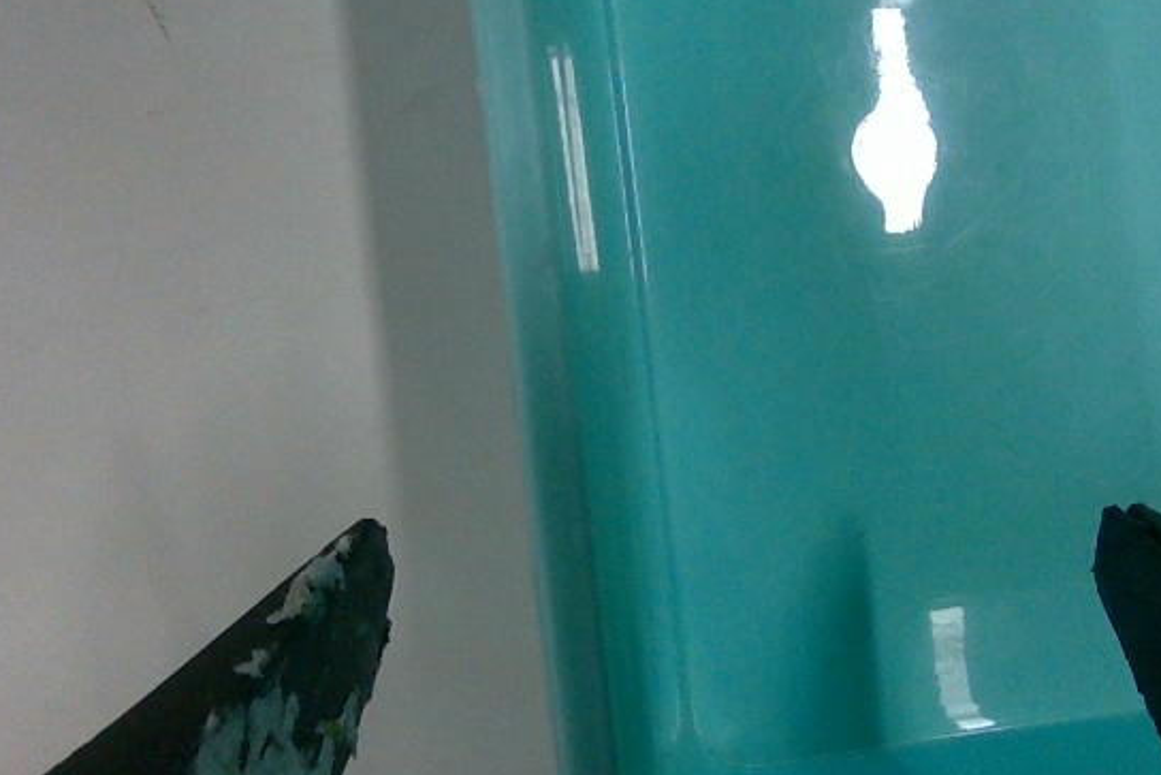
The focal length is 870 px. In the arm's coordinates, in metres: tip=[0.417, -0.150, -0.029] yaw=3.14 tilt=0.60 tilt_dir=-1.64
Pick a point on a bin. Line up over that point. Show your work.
Bin: at (893, 355)
Where the gripper would land: (718, 496)
Offset right in the image ≈ 0.033 m
Offset up in the image ≈ 0.025 m
Image right, in the arm's axes = (cos(yaw), sin(yaw)) = (cos(3.14), sin(3.14)) = (-1.000, 0.002)
Image up, in the arm's axes = (-sin(yaw), cos(yaw)) = (-0.002, -1.000)
Move = offset right * image right + offset up * image up = 0.033 * (-1.000, 0.002) + 0.025 * (-0.002, -1.000) = (-0.033, -0.025) m
Target = tip + move = (0.417, -0.150) + (-0.033, -0.025) = (0.384, -0.175) m
Length of the move = sqrt((-0.033)^2 + (-0.025)^2) = 0.041 m
Lined up before moving (within 0.02 m)? 0.041 >= 0.02, so no
